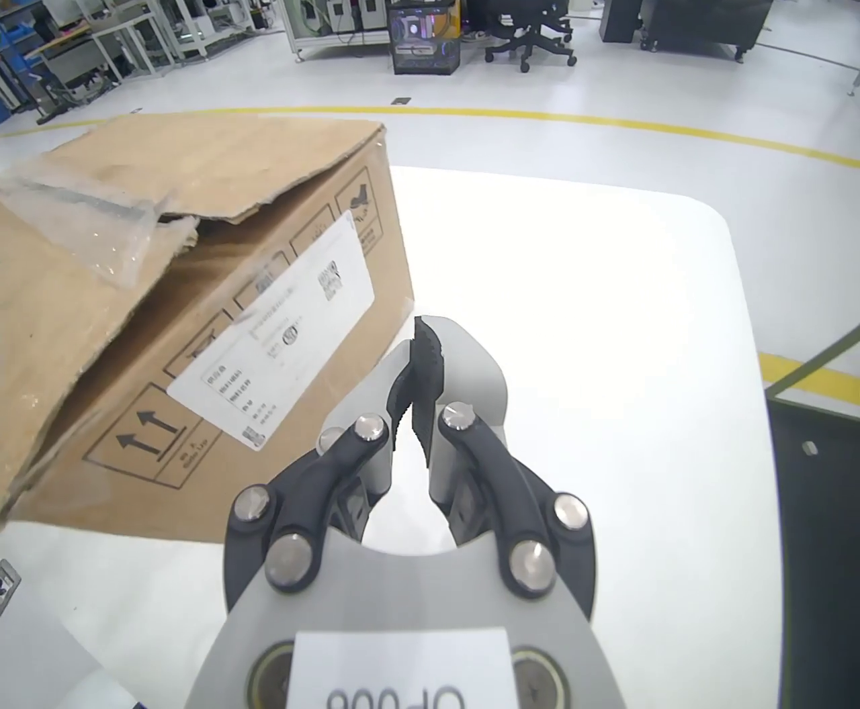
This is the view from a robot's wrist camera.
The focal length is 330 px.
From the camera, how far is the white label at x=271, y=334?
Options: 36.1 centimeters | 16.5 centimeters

16.5 centimeters

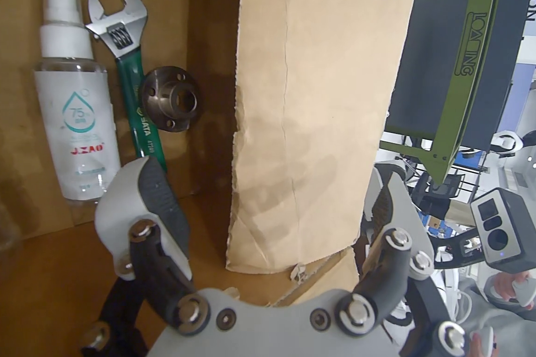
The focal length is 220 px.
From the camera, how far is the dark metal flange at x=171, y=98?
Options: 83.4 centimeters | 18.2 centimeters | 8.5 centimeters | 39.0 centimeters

18.2 centimeters

